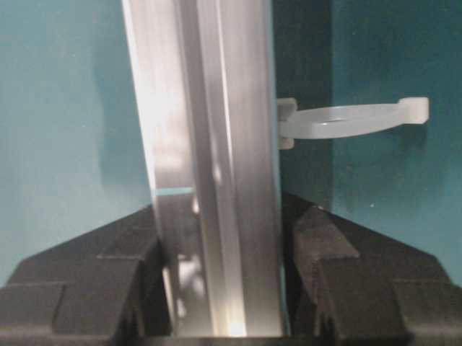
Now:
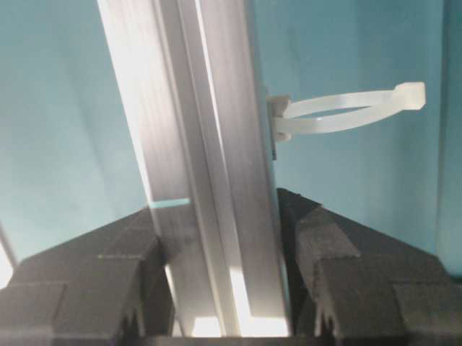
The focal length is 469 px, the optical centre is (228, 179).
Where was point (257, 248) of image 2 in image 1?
moved
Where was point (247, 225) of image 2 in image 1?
moved
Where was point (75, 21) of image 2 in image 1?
out of view
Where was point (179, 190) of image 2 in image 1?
moved
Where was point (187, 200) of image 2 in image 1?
moved
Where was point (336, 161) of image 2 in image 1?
out of view
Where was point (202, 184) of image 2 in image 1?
moved
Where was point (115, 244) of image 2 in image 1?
on the gripper
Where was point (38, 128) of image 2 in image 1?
out of view
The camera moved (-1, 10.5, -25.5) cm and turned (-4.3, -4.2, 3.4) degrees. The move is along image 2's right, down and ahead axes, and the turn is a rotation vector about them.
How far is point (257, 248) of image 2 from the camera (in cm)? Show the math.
In image 1: it moved, so can't triangulate
Estimated depth ≈ 11.8 cm
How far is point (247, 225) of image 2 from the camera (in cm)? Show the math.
In image 1: it moved, so can't triangulate
Estimated depth ≈ 11.6 cm
